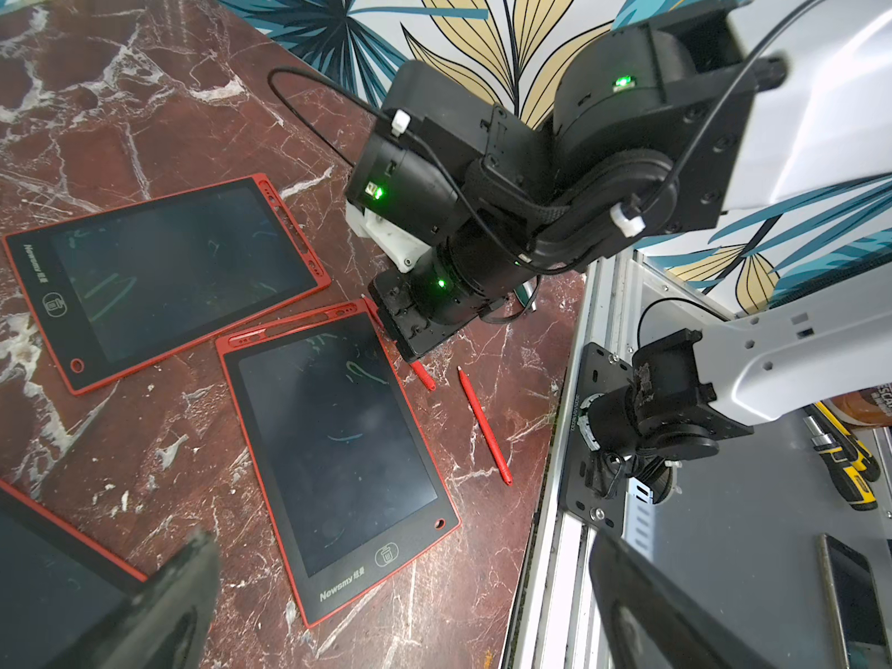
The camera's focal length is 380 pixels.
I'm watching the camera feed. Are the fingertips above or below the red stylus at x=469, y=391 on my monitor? below
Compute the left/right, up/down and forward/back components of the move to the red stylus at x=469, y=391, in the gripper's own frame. right: 69 mm, down: 140 mm, forward: 260 mm
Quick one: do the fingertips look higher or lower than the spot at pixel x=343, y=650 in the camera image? higher
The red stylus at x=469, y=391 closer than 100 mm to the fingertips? no
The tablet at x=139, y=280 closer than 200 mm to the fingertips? no
